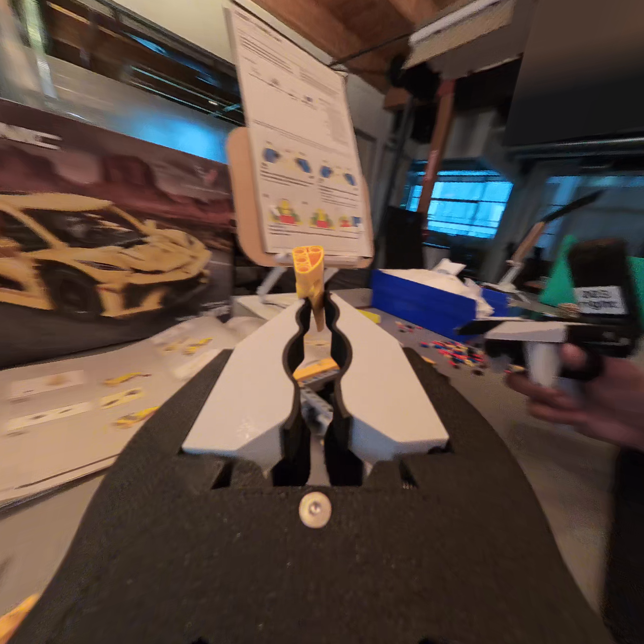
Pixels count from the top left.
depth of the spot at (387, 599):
4 cm
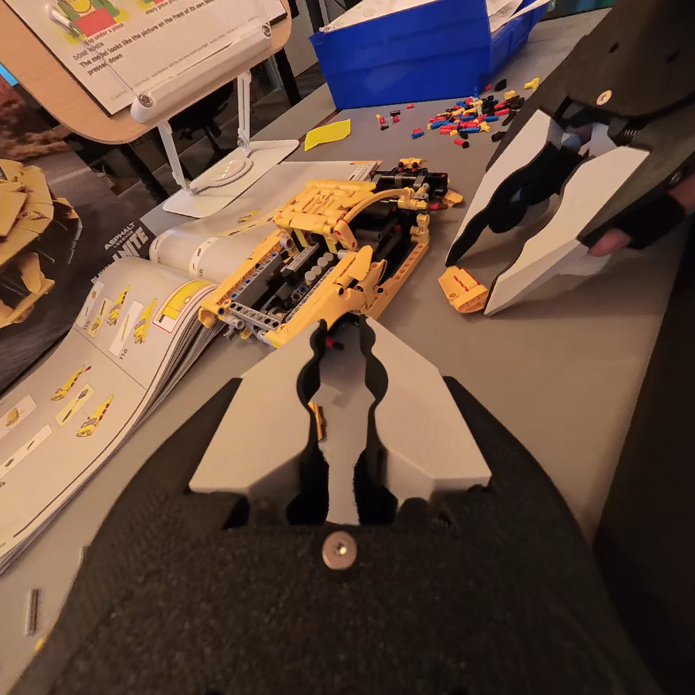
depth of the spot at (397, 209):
25 cm
